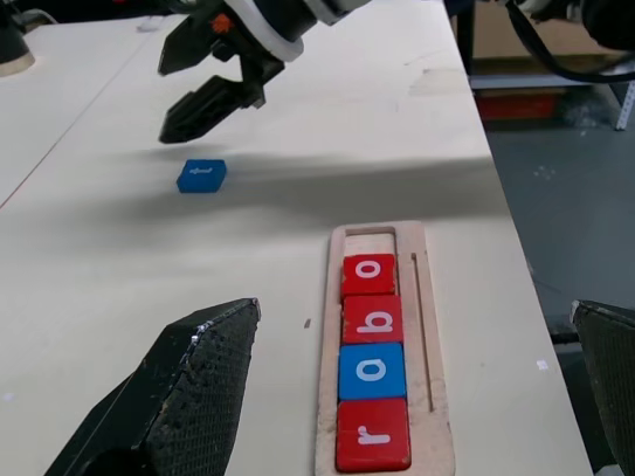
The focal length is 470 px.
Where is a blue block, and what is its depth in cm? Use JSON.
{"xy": [370, 368], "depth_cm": 22.5}
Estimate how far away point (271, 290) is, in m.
0.279
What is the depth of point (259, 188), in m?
0.350
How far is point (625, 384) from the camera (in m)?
0.082
